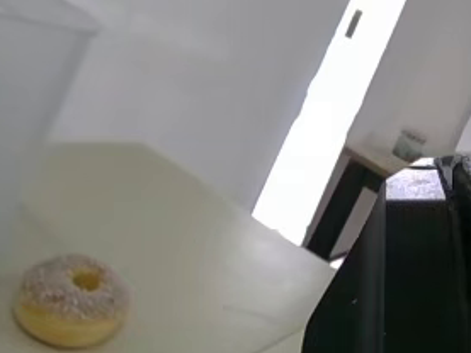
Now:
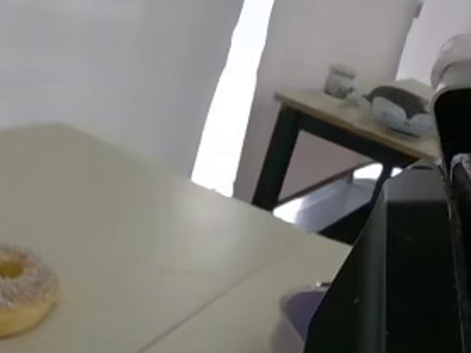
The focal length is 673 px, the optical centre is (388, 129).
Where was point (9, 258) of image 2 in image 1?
[88, 271]
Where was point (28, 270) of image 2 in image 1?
[103, 285]
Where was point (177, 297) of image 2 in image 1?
[237, 337]
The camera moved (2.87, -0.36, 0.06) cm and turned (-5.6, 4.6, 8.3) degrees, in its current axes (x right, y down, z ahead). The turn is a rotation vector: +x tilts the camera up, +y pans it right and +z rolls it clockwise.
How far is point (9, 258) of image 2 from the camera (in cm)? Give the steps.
Match in image 1: (88, 271)
Lens distortion: too large to triangulate
Estimated depth ≈ 48.3 cm
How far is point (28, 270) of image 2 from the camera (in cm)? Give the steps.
Match in image 1: (103, 285)
Lens distortion: too large to triangulate
Estimated depth ≈ 47.9 cm
